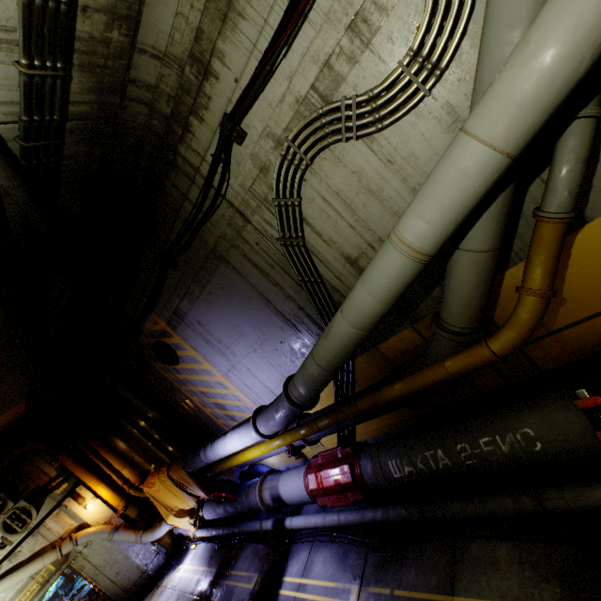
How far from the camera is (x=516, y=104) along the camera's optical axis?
2.03 metres

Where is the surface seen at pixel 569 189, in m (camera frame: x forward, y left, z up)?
(2.54, -2.27, 0.94)

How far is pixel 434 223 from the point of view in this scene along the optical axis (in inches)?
103

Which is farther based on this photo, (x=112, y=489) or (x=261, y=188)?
(x=112, y=489)

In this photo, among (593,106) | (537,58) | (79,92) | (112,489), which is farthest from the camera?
(112,489)

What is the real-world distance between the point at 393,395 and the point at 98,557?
12.5 m

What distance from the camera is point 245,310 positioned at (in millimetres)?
5922

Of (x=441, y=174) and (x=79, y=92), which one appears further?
(x=79, y=92)

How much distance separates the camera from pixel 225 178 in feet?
15.1

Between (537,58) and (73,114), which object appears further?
(73,114)

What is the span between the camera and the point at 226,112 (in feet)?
13.4

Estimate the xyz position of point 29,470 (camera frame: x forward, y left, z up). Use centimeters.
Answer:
(1031, 930, -582)

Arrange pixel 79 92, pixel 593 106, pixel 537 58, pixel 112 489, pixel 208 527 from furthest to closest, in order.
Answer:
pixel 112 489 → pixel 208 527 → pixel 79 92 → pixel 593 106 → pixel 537 58

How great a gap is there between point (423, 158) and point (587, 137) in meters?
1.40

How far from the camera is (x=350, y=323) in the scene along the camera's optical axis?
139 inches

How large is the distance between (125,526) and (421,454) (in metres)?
11.7

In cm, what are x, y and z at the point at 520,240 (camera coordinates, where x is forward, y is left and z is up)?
(347, -254, 69)

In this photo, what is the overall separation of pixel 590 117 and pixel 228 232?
14.7ft

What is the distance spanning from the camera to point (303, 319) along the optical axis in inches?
214

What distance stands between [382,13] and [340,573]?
24.2 ft

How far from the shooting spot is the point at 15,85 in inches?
120

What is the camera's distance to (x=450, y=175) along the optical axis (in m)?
2.41

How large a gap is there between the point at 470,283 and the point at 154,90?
16.0 feet
